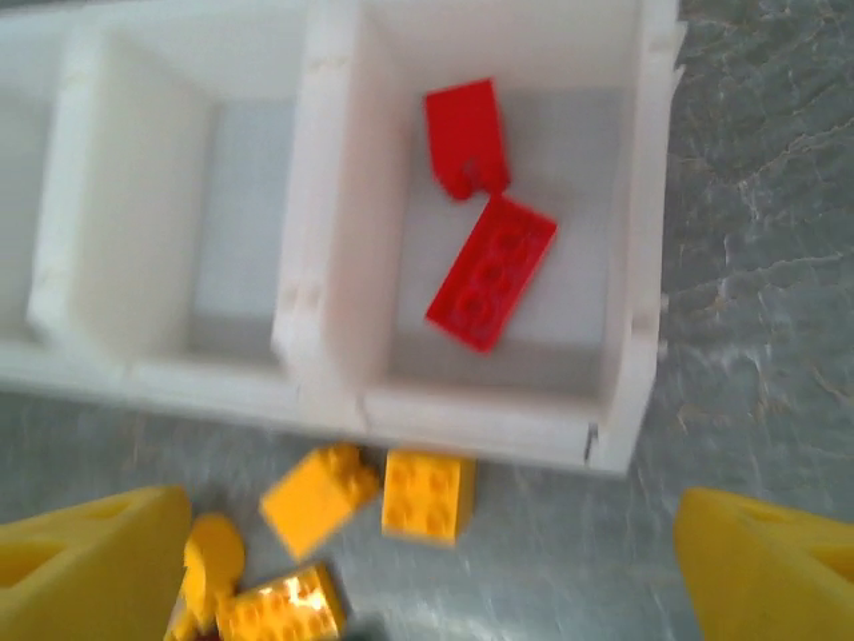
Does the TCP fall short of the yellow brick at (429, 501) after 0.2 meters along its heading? No.
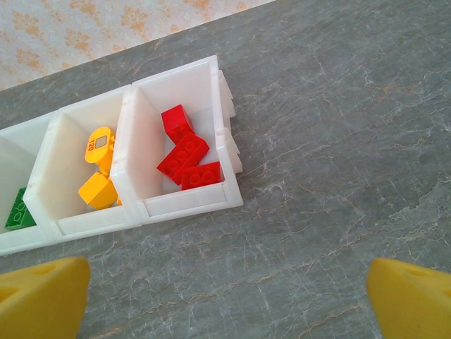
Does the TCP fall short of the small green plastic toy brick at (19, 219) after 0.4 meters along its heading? No.
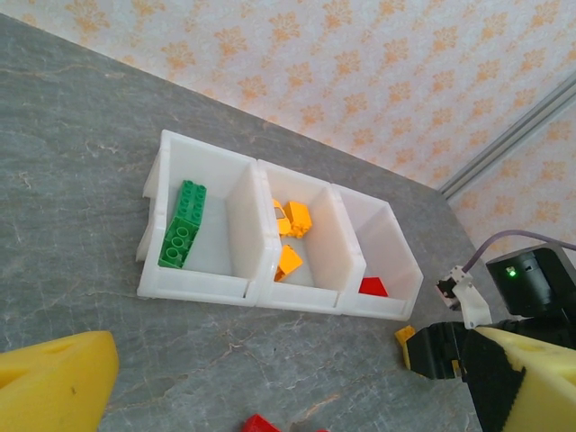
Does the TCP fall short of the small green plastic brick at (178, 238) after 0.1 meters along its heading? Yes.
